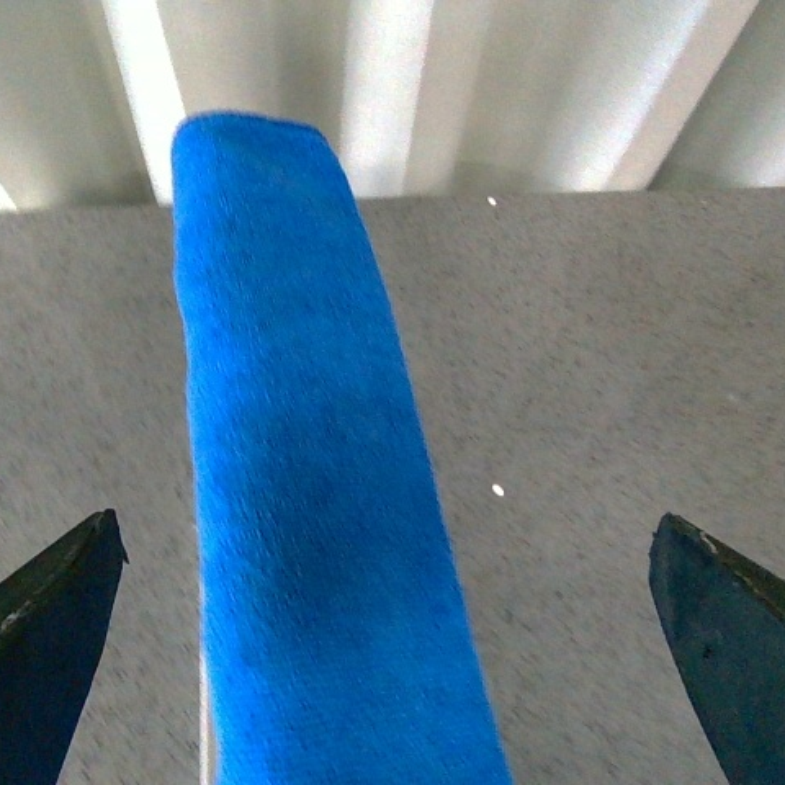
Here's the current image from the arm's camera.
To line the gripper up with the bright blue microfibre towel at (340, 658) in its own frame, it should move 3 mm to the left and 82 mm down.
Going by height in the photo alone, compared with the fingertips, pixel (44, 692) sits lower.
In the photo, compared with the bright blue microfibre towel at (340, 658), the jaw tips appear higher.
